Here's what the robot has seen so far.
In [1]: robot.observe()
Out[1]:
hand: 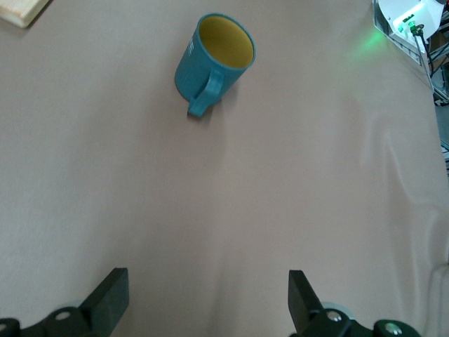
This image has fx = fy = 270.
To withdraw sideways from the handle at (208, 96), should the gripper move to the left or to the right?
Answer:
right
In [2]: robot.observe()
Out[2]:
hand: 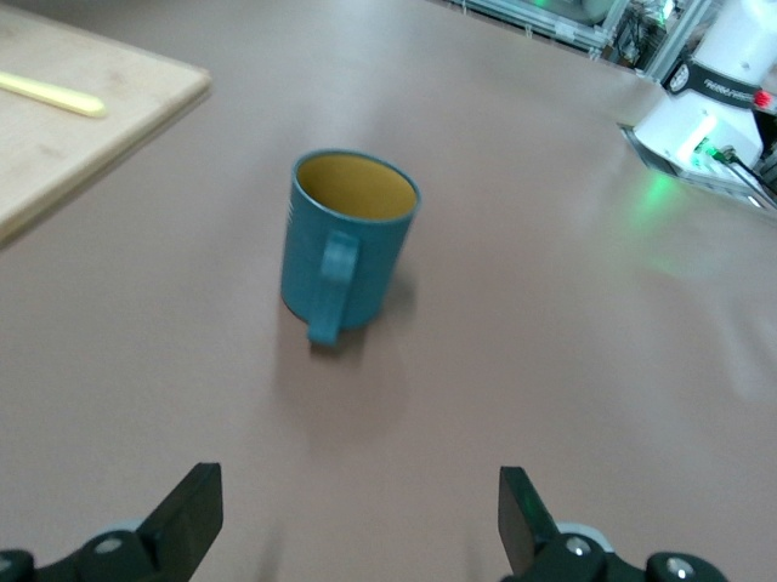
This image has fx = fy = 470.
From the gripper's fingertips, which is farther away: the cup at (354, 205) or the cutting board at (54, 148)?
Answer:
cutting board
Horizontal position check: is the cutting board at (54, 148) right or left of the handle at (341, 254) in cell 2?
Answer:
left
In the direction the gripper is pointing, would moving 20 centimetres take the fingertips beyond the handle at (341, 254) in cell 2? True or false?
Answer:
true
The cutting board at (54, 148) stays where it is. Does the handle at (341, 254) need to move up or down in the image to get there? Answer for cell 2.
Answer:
up
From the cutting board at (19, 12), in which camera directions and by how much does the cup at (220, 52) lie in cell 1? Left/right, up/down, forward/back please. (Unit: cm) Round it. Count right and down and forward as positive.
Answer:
[+22, +1, +7]
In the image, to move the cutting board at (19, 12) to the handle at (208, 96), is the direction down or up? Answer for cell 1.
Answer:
down
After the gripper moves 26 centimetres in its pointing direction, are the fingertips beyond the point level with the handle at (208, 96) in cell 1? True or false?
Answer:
true
